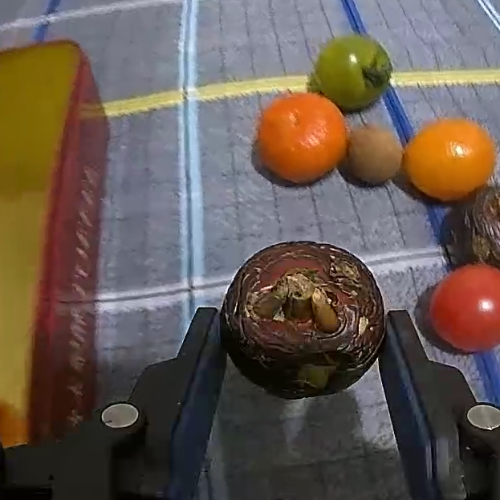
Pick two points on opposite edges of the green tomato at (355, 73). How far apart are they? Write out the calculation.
Real size ~ 3.6 cm
Edge pixels: (320, 51), (384, 91)
Size in the image = sqrt((384 - 320)**2 + (91 - 51)**2) = 75 px
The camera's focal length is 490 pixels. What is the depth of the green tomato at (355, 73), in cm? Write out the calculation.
Distance from the camera = focal length * real size / size in the image = 490 * 3.6 / 75 = 23.5 cm
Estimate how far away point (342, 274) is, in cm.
11.3
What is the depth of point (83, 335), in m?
0.15
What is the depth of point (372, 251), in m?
0.19
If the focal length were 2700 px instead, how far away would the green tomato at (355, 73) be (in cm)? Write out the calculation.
Distance from the camera = focal length * real size / size in the image = 2700 * 3.6 / 75 = 129.6 cm
